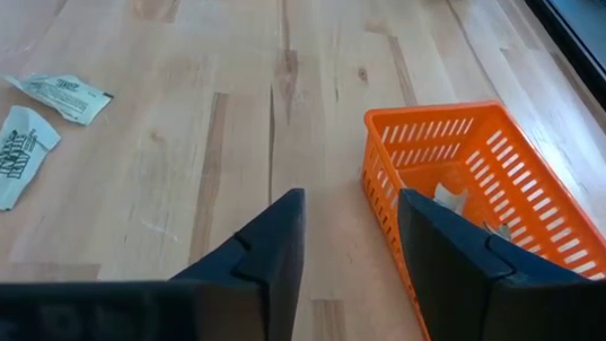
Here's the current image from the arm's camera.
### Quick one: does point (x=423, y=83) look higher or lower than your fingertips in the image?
Higher

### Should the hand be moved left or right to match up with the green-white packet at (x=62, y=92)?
Left

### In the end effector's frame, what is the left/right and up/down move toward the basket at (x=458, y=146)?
3.6 inches right, 1.7 inches down

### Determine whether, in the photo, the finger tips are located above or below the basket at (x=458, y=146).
Below

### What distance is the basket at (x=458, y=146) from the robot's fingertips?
7.6 inches

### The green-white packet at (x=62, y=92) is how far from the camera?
9.6 inches

